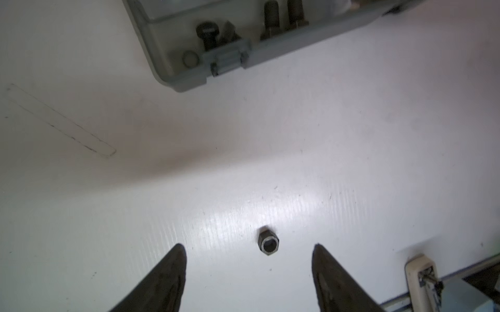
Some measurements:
<question>In standard image coordinates, is the x value of the translucent grey plastic organizer case at column 165, row 21 greater than half the image width?
A. yes
B. no</question>
<answer>B. no</answer>
<question>Compared with the left side of the image, does the right side show less or more of the translucent grey plastic organizer case at column 165, row 21?
A. less
B. more</question>
<answer>A. less</answer>
